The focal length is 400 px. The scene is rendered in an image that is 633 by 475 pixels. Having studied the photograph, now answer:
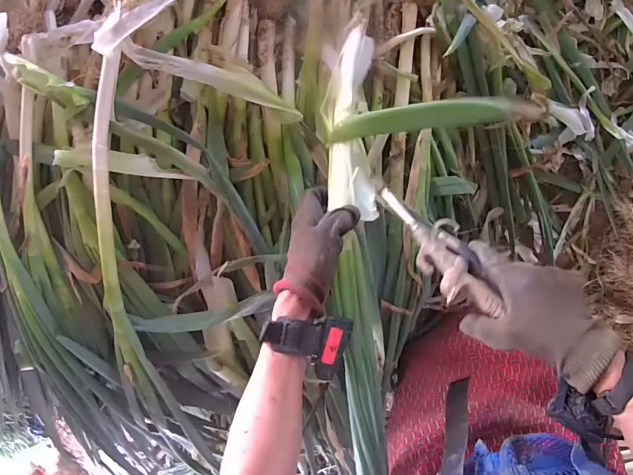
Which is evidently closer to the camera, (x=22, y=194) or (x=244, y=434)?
(x=244, y=434)

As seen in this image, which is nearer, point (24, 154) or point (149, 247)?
point (24, 154)

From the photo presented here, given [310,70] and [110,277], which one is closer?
[110,277]

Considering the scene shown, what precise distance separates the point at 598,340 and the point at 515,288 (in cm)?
9.4

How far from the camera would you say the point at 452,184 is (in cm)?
61.7

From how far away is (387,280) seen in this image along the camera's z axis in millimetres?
637

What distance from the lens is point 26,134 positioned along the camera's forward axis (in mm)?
450

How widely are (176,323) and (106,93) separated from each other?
1.114 ft

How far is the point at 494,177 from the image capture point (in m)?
0.688

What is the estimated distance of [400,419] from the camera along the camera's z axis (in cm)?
58.8

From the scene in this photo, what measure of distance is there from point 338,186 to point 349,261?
0.285ft

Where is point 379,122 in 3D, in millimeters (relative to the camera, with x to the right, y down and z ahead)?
(77, -141, 473)

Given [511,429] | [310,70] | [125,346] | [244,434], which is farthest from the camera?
[310,70]

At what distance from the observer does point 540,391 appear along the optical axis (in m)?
0.512

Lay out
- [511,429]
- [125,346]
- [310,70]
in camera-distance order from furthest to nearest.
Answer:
[310,70], [125,346], [511,429]

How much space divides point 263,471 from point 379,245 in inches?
15.57

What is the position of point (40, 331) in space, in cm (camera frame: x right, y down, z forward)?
(-43.7, 14.4, 51.1)

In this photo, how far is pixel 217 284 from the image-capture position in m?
0.565

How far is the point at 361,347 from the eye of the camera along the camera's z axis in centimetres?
46.0

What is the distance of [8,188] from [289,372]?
53.4 cm

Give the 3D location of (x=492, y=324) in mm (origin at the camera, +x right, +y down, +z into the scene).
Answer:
(165, 80, 343)

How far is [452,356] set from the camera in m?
0.664

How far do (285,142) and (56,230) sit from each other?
393 mm
